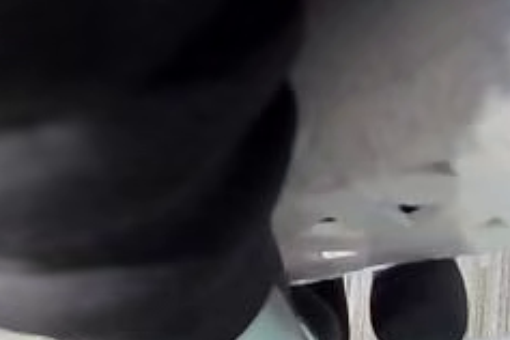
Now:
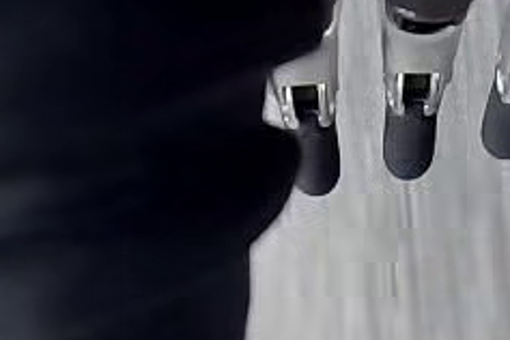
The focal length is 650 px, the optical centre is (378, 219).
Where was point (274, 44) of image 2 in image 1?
on the gripper
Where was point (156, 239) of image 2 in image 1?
on the gripper
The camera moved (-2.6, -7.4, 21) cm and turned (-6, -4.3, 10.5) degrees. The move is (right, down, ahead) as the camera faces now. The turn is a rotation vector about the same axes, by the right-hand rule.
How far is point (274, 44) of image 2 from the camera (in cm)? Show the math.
Match in image 1: it moves with the camera, so can't triangulate
Estimated depth ≈ 6.2 cm
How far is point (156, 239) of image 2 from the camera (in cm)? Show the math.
Match in image 1: it moves with the camera, so can't triangulate
Estimated depth ≈ 5.7 cm
